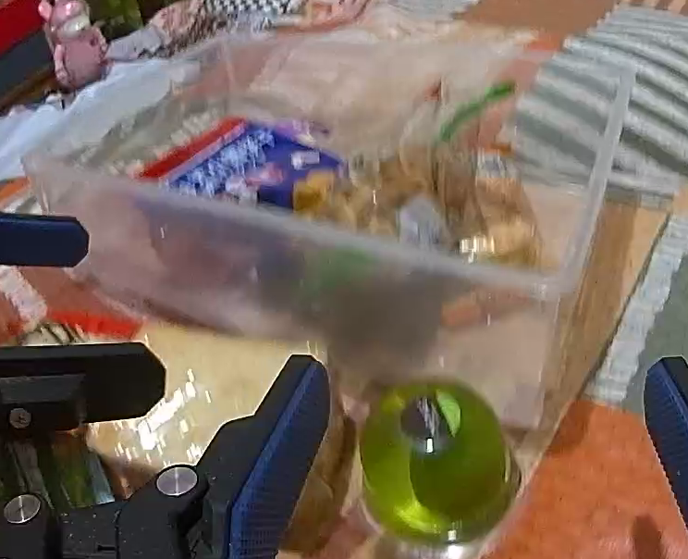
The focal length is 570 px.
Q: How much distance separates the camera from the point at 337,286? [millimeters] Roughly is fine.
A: 178 mm
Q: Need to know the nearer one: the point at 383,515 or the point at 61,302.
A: the point at 383,515
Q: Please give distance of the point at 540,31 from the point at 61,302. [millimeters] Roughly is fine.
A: 380 mm
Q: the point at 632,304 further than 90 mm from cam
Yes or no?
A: yes
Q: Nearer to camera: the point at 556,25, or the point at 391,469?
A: the point at 391,469
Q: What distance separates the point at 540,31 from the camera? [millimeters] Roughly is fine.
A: 393 mm
